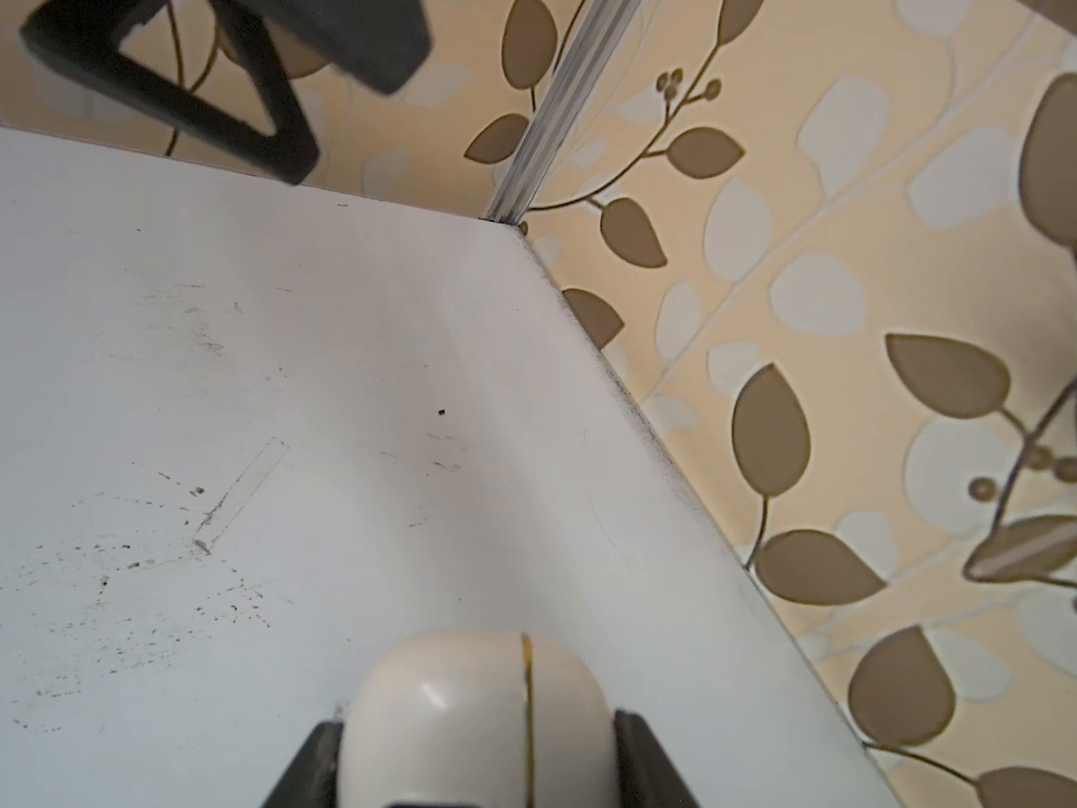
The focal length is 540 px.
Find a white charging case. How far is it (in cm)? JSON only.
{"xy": [435, 709], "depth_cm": 8.0}
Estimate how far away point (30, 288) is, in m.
0.331
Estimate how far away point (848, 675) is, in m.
0.478
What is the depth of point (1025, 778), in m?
0.395
